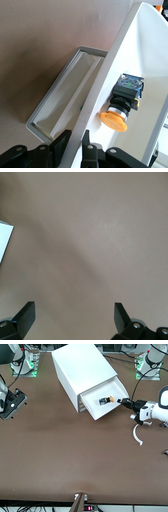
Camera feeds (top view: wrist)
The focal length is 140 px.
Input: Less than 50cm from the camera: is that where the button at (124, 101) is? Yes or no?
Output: Yes
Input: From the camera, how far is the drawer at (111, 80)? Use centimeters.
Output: 21.4cm
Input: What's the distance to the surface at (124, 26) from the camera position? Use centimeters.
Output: 18.7cm
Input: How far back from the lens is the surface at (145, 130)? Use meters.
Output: 0.289m
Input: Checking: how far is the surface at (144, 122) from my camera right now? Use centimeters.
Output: 29.9cm
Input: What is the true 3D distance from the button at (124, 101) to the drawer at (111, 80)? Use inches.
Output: 1.5in
